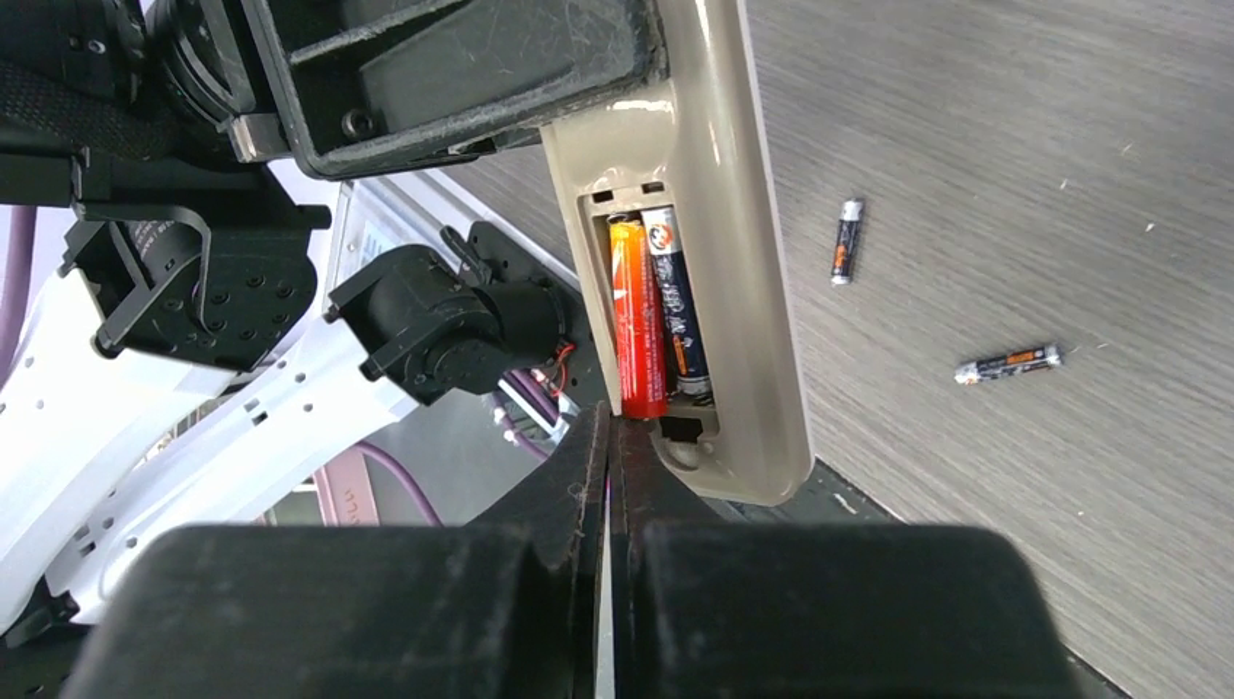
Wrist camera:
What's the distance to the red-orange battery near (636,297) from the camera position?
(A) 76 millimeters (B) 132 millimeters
B
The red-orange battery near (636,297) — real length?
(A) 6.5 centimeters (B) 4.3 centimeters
B
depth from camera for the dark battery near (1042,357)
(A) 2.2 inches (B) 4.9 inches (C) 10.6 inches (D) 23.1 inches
C
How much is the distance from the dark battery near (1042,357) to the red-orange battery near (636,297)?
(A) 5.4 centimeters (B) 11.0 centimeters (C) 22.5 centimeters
C
